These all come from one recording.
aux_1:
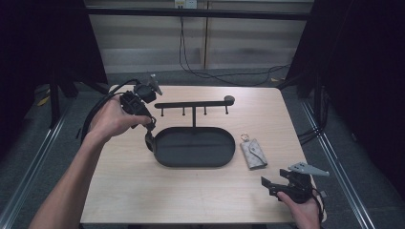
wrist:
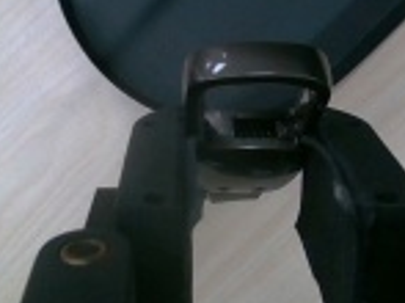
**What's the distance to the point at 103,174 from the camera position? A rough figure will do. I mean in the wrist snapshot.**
~0.29 meters.

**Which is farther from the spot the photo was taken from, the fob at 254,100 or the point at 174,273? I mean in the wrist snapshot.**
The fob at 254,100.

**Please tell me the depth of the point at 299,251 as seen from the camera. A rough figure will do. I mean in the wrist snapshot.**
~0.30 meters.

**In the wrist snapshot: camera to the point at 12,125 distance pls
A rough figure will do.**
~0.29 meters.

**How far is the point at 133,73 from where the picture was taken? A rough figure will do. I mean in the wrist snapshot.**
~0.29 meters.

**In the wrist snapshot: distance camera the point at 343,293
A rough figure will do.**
~0.08 meters.

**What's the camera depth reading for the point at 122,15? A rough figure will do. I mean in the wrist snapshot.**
~0.28 meters.

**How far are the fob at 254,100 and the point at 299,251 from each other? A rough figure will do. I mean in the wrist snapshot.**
~0.22 meters.

